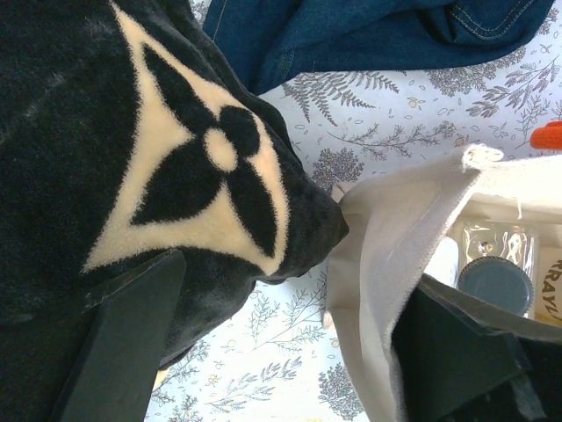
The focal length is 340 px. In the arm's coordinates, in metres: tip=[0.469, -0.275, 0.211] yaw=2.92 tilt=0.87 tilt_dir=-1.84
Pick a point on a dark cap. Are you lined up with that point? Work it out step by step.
Dark cap: at (497, 283)
Going straight down, the gripper lands at: (271, 247)
Offset right in the image ≈ 0.121 m
Offset up in the image ≈ -0.018 m
Image right, in the arm's axes = (cos(yaw), sin(yaw)) = (cos(2.92), sin(2.92)) = (-0.976, 0.220)
Image up, in the arm's axes = (-sin(yaw), cos(yaw)) = (-0.220, -0.976)
Move = offset right × image right + offset up × image up = 0.121 × (-0.976, 0.220) + (-0.018) × (-0.220, -0.976) = (-0.114, 0.044) m
Goal = tip + move = (0.469, -0.275) + (-0.114, 0.044) = (0.355, -0.231) m
Length of the move = √((-0.114)² + 0.044²) = 0.122 m
Lined up (within 0.02 m)? 0.122 ≥ 0.02, so no
